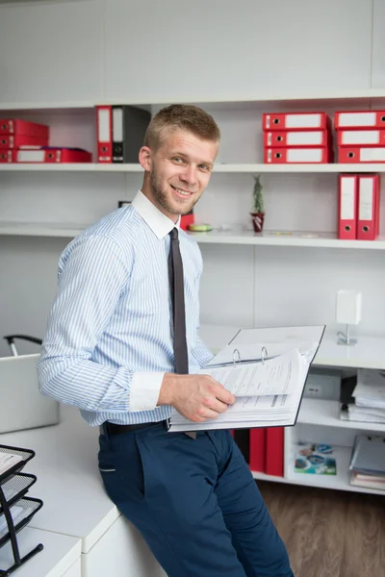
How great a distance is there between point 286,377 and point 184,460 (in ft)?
1.18

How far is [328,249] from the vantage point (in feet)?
10.7

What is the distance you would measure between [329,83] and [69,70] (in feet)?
4.81

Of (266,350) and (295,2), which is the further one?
(295,2)

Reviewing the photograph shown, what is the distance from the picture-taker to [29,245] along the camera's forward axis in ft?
12.5

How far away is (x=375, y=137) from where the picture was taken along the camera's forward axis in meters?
2.81

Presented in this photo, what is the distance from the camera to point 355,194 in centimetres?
291

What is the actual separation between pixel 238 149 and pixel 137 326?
203 cm

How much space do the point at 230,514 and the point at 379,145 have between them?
1.83 metres

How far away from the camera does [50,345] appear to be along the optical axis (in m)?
1.41

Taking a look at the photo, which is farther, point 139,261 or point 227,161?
point 227,161

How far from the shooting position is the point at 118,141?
317 centimetres

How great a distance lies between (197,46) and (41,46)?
0.95 metres

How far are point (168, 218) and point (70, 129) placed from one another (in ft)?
7.25

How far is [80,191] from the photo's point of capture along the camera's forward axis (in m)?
3.65

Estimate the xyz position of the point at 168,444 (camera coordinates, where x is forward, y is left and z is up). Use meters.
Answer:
(1.56, 0.06, -0.39)

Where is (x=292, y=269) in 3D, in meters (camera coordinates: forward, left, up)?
(3.36, -0.53, 0.10)

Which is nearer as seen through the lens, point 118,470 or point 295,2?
point 118,470

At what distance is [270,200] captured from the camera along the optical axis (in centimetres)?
334

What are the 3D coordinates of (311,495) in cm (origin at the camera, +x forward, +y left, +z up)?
(308, -58, -101)

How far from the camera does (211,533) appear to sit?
57.7 inches
